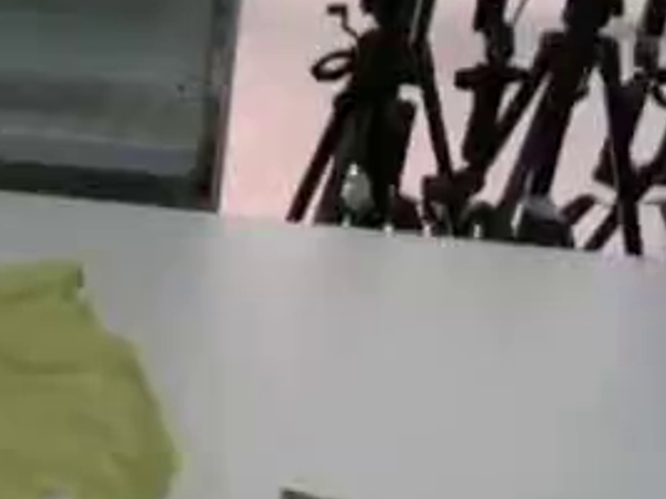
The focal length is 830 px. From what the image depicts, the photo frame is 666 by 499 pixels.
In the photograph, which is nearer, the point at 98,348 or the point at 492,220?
the point at 98,348

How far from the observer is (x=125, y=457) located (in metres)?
0.345

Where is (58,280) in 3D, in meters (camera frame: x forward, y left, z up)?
(0.490, 0.168, -0.018)

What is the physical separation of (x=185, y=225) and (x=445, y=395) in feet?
0.891

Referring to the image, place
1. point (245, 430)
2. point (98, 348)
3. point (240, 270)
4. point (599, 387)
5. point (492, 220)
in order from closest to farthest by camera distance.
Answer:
point (245, 430) < point (98, 348) < point (599, 387) < point (240, 270) < point (492, 220)

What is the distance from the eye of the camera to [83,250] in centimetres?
56.0

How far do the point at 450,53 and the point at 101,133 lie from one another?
67.2 centimetres

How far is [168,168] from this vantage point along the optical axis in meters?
1.104

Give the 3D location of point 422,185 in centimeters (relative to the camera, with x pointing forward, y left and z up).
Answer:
(128.4, -12.4, 9.0)

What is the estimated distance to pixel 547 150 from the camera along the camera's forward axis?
1312 mm

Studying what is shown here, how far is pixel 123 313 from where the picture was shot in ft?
1.562

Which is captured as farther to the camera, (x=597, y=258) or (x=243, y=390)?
(x=597, y=258)

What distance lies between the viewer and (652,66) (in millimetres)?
1370

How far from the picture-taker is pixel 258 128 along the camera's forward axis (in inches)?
58.02

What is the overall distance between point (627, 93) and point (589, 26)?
12.9cm

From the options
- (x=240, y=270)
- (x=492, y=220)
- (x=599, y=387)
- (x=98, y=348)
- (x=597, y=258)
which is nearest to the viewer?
(x=98, y=348)

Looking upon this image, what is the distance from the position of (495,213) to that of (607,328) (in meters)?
0.736

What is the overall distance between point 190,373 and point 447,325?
0.184 meters

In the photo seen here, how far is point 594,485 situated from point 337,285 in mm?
227

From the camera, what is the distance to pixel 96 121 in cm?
117.9

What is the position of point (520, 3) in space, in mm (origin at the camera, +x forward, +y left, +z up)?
(1302, -256, 345)

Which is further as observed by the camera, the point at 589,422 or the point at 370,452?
the point at 589,422

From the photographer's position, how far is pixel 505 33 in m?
1.218
